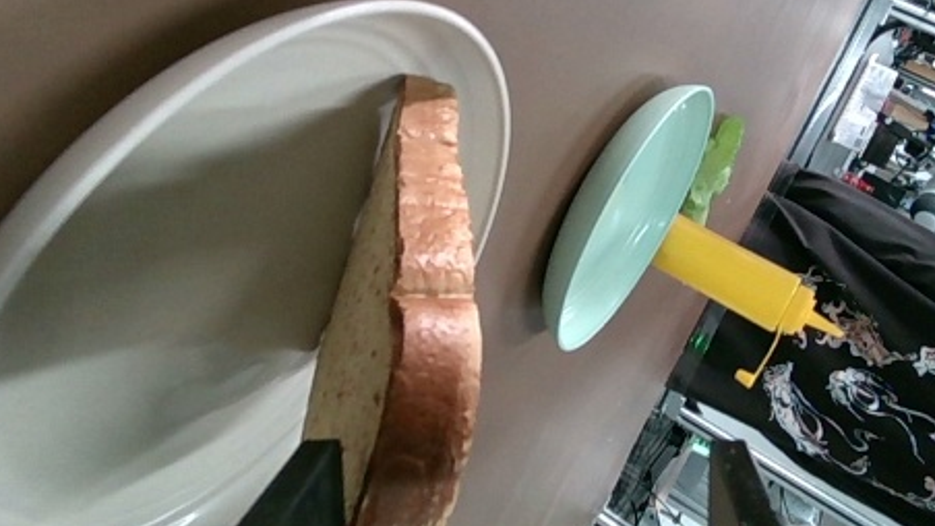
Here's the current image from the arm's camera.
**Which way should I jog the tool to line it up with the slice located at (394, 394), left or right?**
left

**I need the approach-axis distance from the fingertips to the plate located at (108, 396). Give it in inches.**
1.3

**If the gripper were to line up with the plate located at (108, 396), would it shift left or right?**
left

